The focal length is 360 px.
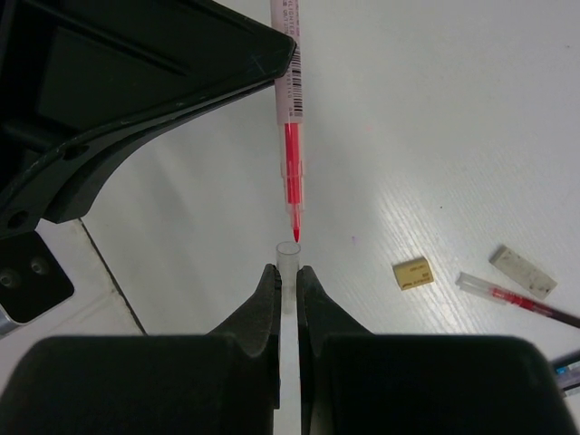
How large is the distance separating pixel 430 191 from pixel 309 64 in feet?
0.56

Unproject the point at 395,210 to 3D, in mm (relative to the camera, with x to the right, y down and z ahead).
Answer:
(98, -9, 347)

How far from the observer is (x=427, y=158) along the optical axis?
1.109 feet

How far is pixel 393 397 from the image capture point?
0.03 m

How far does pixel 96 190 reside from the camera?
6.35 inches

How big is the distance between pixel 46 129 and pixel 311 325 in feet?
0.35

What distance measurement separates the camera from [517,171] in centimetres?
32.4

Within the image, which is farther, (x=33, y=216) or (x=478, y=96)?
(x=478, y=96)

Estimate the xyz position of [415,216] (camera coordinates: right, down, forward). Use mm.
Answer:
(117, -4, 344)

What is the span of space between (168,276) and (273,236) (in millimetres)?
131

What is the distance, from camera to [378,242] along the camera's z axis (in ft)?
1.16

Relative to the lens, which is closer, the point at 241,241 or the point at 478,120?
the point at 478,120

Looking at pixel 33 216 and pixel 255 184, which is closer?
pixel 33 216

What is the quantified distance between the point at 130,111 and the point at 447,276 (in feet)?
1.03

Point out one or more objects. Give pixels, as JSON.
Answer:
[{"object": "clear cap", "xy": [288, 256]}]

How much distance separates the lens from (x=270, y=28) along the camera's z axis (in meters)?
0.12

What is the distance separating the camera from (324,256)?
364mm

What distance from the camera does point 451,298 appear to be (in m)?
0.34
